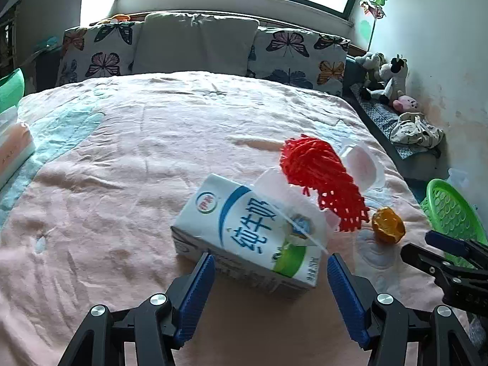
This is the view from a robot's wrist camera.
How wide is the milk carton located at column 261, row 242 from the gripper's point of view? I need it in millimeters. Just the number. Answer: 65
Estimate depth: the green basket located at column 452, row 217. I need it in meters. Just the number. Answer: 0.39
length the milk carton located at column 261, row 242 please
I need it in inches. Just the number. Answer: 4
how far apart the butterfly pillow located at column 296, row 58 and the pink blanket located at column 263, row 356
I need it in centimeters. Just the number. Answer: 116
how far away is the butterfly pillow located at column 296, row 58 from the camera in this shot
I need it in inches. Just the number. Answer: 37
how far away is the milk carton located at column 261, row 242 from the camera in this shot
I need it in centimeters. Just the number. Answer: 15
